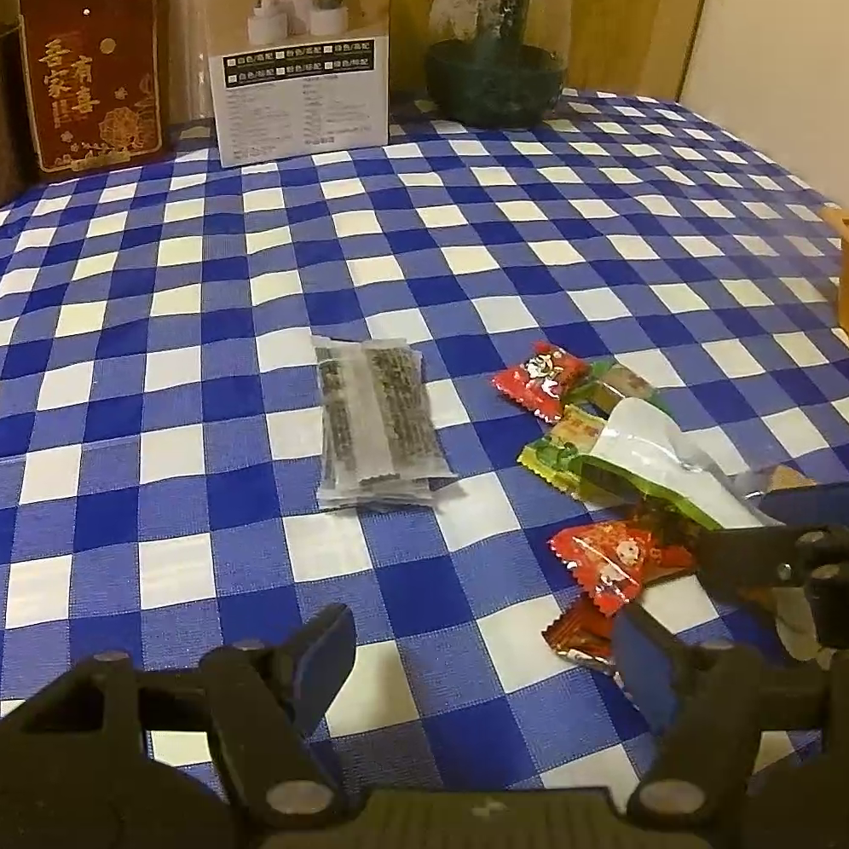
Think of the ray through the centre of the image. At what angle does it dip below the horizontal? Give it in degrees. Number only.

46

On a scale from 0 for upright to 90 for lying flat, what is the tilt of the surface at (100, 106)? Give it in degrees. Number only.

1

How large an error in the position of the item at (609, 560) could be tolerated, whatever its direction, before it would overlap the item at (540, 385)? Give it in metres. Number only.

0.06

